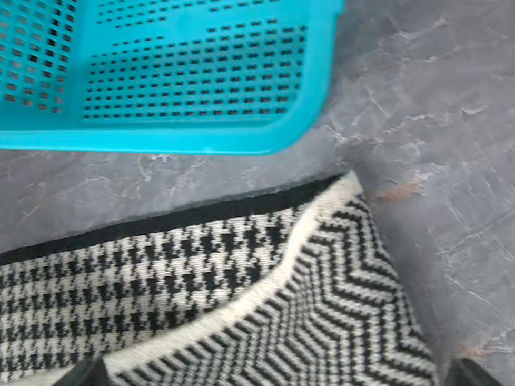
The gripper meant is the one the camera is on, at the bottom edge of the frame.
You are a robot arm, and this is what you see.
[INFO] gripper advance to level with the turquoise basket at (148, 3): 12.9 inches
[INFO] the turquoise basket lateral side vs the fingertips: left
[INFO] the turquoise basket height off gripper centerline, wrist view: up: 2.9 inches
